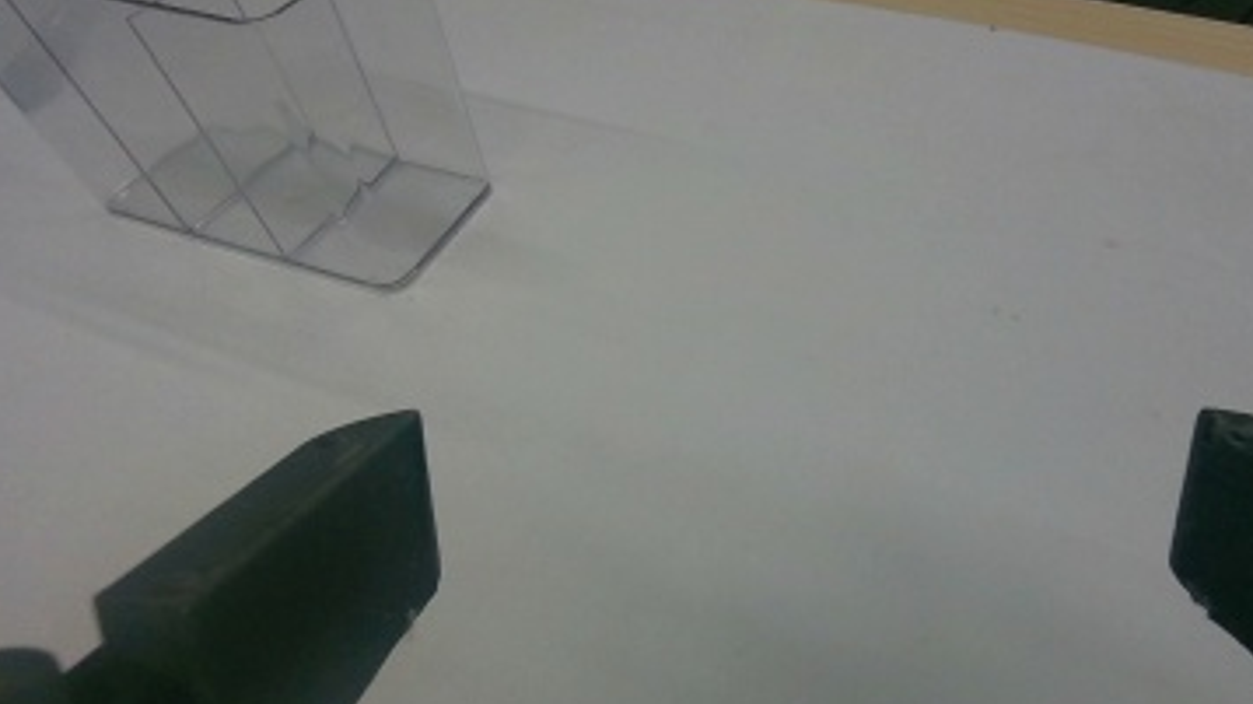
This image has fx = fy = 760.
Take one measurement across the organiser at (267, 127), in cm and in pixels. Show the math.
True span ~ 13.0 cm
Opposite edges: (40, 129), (474, 129)
Span in pixels = 474 - 40 = 434 px
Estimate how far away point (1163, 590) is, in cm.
17.6
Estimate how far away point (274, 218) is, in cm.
22.6
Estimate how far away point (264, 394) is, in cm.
21.5
